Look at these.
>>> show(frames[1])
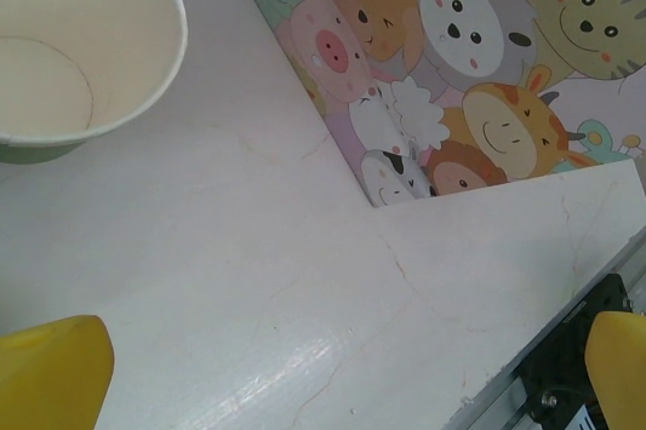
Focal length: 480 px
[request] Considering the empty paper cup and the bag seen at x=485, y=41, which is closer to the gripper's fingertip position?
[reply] the bag
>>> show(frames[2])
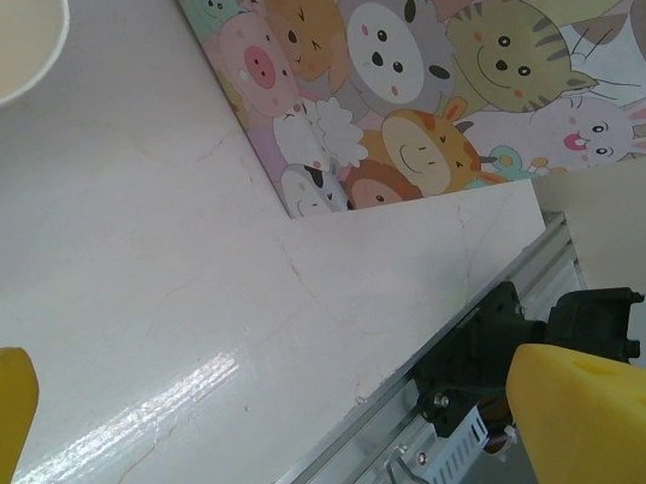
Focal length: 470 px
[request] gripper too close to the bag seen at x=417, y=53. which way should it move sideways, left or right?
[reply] left
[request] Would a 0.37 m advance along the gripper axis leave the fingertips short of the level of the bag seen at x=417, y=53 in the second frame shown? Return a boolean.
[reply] false
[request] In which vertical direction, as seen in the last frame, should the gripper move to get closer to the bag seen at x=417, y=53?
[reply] up
